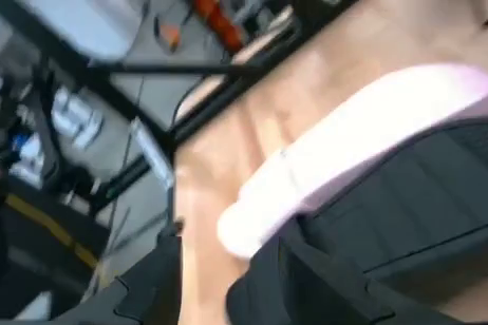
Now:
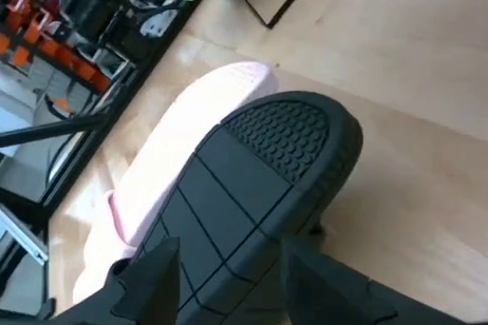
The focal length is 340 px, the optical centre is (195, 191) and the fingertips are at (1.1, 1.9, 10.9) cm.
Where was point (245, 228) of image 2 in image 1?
[466, 225]
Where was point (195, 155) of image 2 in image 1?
[406, 147]
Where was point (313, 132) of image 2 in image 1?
out of view
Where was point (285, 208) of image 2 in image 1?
out of view
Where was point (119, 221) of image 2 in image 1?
[292, 177]
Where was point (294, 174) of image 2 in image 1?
out of view
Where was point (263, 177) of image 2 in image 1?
out of view
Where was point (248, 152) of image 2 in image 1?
[479, 163]
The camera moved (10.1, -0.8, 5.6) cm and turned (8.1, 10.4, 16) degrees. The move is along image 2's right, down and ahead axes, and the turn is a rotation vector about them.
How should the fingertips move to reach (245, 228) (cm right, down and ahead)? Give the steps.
Same point in image 1: (466, 225)
Lens distortion: small
Without the rotation = (466, 225) rotated by (-8.1, -10.4, -16) degrees = (384, 206)
Disparity in x = 384 − 245 = 139 px
Pixels from centre = 384 − 195 = 189 px
Depth = (focal length × move right − pixels from centre × move ahead) ÷ disparity = (340 × 10.1 − 189 × 5.6) ÷ 139 = (3434 − 1058.4) ÷ 139 = 2375.6 ÷ 139 = 17.1 cm
Right of the camera = (x − centre x) × depth ÷ focal length = (245 − 195) × 17.1 ÷ 340 = 2.5 cm
Down from the camera = (y − centre y) × depth ÷ focal length = (228 − 191) × 17.1 ÷ 340 = 1.9 cm
From the fingertips = (right, down, depth) − fingertips = (2.5, 1.9, 17.1) − (1.1, 1.9, 10.9) = (1.4, 0.0, 6.2) cm
Between the fingers? no
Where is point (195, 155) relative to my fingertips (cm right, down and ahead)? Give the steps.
Same point in image 1: (406, 147)
Lens distortion: small
Without the rotation = (406, 147) rotated by (-8.1, -10.4, -16) degrees = (315, 154)
Disparity in x = 315 − 195 = 120 px
Pixels from centre = 315 − 195 = 120 px
Depth = (focal length × move right − pixels from centre × move ahead) ÷ disparity = (340 × 10.1 − 120 × 5.6) ÷ 120 = (3434 − 672) ÷ 120 = 2762 ÷ 120 = 23.0 cm
Right of the camera = (x − centre x) × depth ÷ focal length = (195 − 195) × 23.0 ÷ 340 = 0.0 cm
Down from the camera = (y − centre y) × depth ÷ focal length = (155 − 191) × 23.0 ÷ 340 = -2.4 cm
From the fingertips = (right, down, depth) − fingertips = (0.0, -2.4, 23.0) − (1.1, 1.9, 10.9) = (-1.1, -4.3, 12.1) cm
Between the fingers? no
